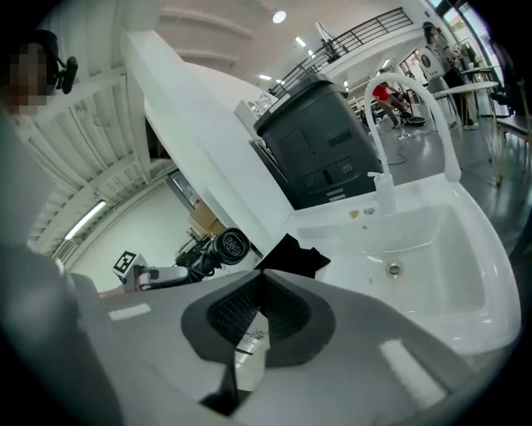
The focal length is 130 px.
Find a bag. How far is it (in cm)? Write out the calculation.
Pixel: (293, 255)
Endpoints: (270, 251), (330, 261)
Size in the image = √((330 - 270)² + (261 - 251)²) = 61 px
Actual size ≈ 22.0 cm
Distance from the camera = focal length · actual size / size in the image = 130 · 22.0 / 61 = 46.9 cm
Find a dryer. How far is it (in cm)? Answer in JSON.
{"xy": [230, 247], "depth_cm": 23.2}
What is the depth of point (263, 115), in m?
0.582
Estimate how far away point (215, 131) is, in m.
0.493
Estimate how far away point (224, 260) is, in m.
0.223
